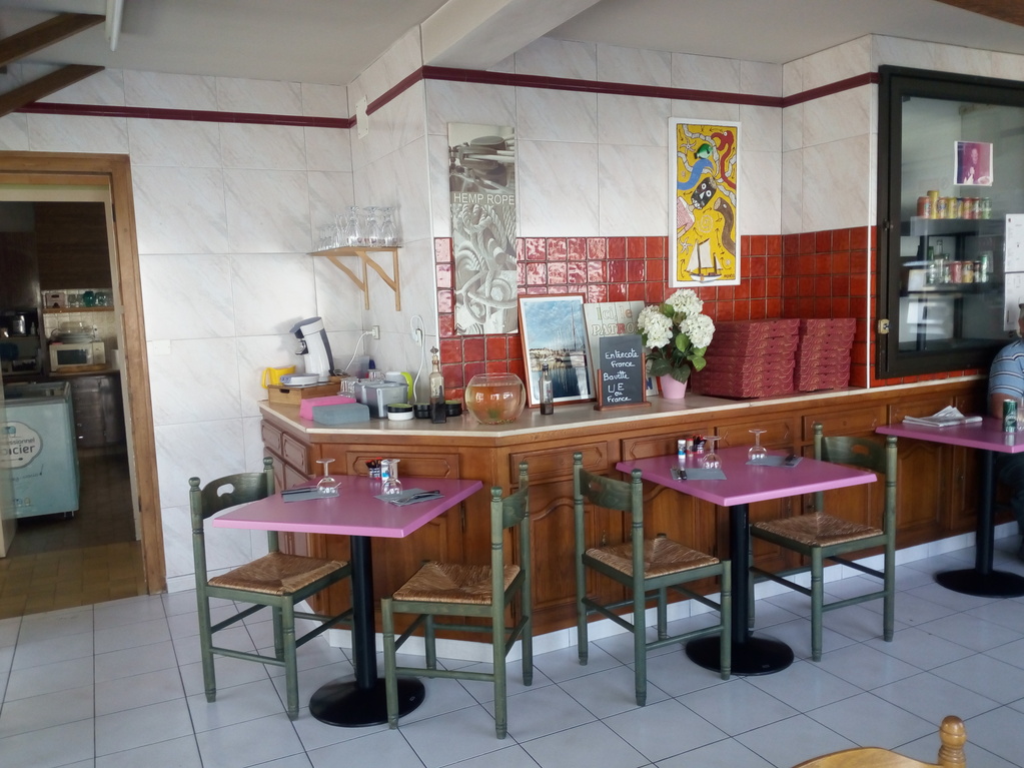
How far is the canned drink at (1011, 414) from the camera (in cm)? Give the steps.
Edges: (1008, 399), (1012, 432)
Real size ≈ 15.7 cm
Size in the image = √((1012 − 1008)² + (432 − 399)²) = 33 px
Focal length ≈ 800 px
Distance from the camera = focal length × real size / size in the image = 800 × 15.7 / 33 = 380.6 cm
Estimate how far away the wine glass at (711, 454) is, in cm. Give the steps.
Edges: (711, 435), (711, 469)
Real size ≈ 13.1 cm
Size in the image = 469 − 435 = 34 px
Distance from the camera = focal length × real size / size in the image = 800 × 13.1 / 34 = 308.2 cm
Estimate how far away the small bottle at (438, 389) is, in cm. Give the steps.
Edges: (433, 347), (439, 423)
Real size ≈ 33.0 cm
Size in the image = √((439 − 433)² + (423 − 347)²) = 76 px
Distance from the camera = focal length × real size / size in the image = 800 × 33.0 / 76 = 347.4 cm
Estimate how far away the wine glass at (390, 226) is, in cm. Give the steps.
Edges: (388, 206), (390, 246)
Real size ≈ 20.0 cm
Size in the image = √((390 − 388)² + (246 − 206)²) = 40 px
Distance from the camera = focal length × real size / size in the image = 800 × 20.0 / 40 = 400.0 cm
